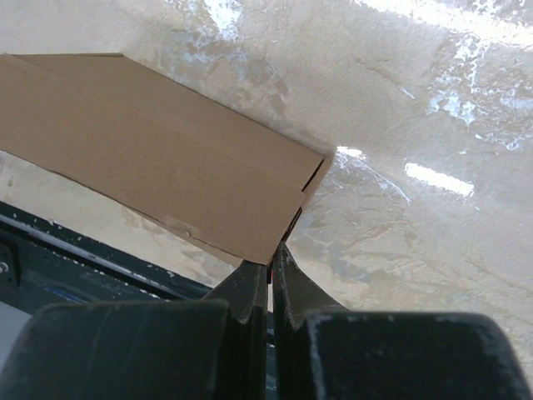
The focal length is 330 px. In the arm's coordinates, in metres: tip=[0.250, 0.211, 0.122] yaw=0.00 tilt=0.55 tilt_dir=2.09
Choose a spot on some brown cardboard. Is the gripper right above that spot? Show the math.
Brown cardboard: pixel (102, 121)
Going straight down, the gripper lands at: (314, 172)
Error right in the image ≈ -0.086 m
Error up in the image ≈ 0.050 m
Image right, in the arm's axes = (cos(yaw), sin(yaw)) = (cos(0.00), sin(0.00)) = (1.000, 0.000)
Image up, in the arm's axes = (-sin(yaw), cos(yaw)) = (0.000, 1.000)
Move = error right * image right + error up * image up = -0.086 * (1.000, 0.000) + 0.050 * (0.000, 1.000) = (-0.086, 0.050) m
New position = tip + move = (0.250, 0.211) + (-0.086, 0.050) = (0.164, 0.261) m
Length of the move = sqrt((-0.086)^2 + 0.050^2) = 0.099 m
Lined up (within 0.02 m)? 0.099 >= 0.02, so no
